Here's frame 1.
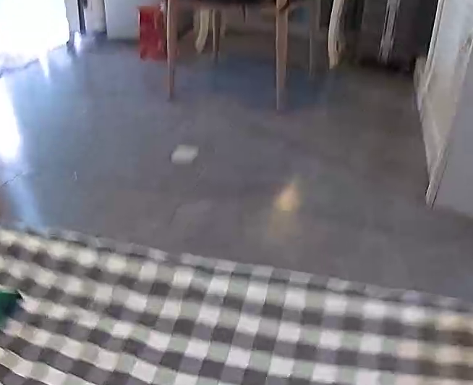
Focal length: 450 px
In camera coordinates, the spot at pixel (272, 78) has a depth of 1.95 meters.
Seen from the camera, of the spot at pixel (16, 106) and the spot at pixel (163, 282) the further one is the spot at pixel (16, 106).
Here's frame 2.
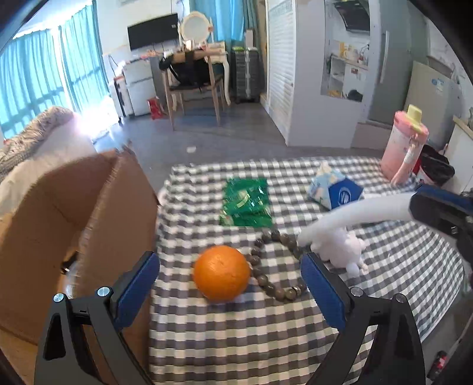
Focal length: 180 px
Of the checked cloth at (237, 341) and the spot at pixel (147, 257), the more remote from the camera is the checked cloth at (237, 341).
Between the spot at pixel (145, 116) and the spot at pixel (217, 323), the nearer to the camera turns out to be the spot at pixel (217, 323).
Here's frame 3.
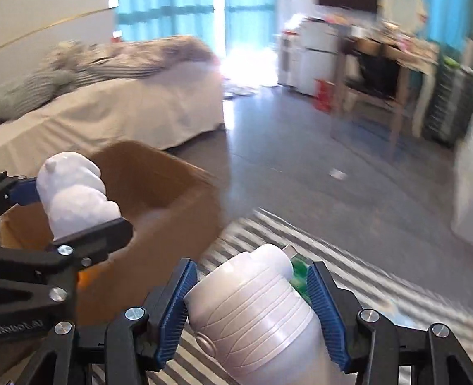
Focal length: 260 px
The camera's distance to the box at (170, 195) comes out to 0.42 meters.
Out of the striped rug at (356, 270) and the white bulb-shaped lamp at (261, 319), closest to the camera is the white bulb-shaped lamp.
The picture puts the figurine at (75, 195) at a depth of 0.14 meters.
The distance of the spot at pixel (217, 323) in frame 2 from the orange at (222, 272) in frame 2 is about 0.06 meters.
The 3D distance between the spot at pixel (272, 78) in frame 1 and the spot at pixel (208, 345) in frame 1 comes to 1.85 meters.
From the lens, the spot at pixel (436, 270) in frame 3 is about 0.82 meters away.
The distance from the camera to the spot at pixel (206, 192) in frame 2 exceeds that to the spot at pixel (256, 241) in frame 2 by 0.06 meters.
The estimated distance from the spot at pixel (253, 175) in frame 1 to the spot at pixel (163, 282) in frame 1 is 1.08 meters.
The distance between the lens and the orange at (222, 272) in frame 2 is 0.15 meters.
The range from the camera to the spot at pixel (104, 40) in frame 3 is 2.09 meters.
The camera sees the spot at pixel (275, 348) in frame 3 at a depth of 0.08 meters.
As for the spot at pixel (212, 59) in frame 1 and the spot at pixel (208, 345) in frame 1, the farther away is the spot at pixel (212, 59) in frame 1.
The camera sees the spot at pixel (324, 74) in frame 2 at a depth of 0.86 meters.
